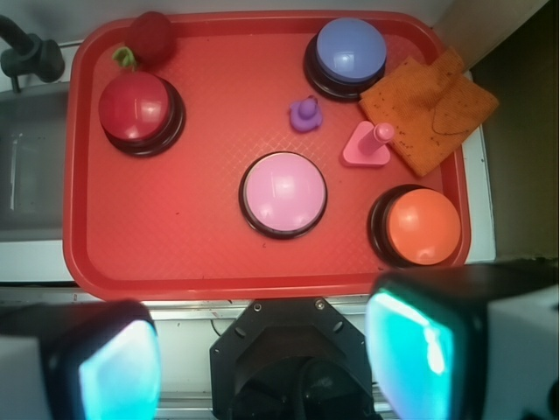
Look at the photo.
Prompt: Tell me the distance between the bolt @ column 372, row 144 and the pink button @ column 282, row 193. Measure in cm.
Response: The 3D distance between the bolt @ column 372, row 144 and the pink button @ column 282, row 193 comes to 9.4cm.

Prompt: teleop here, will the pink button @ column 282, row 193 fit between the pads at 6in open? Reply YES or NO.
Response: YES

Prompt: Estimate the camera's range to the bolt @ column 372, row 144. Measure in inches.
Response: From the viewpoint of this photo, the bolt @ column 372, row 144 is 10.3in away.

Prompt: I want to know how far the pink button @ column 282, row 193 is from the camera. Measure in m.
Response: From where the picture was taken, the pink button @ column 282, row 193 is about 0.264m away.

